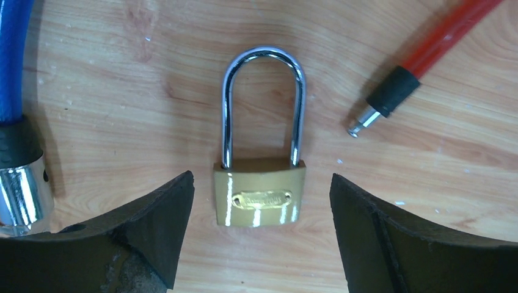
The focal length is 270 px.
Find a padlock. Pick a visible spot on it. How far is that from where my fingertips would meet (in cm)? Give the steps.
Where the fingertips would meet: at (261, 180), depth ≈ 14.9 cm
Padlock: at (258, 183), depth ≈ 16.4 cm
Ahead = object depth - fingertip depth = 16.4 - 14.9 = 1.5 cm
Right of the fingertips ≈ -0.2 cm
Down from the fingertips ≈ 0.4 cm
Distance = √(ahead² + right² + down²) = √(1.5² + (-0.2)² + 0.4²) = 1.6 cm
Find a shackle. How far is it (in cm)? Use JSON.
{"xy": [272, 52], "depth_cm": 13.6}
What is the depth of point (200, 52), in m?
0.135
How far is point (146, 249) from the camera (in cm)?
8.7
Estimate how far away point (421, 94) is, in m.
0.161
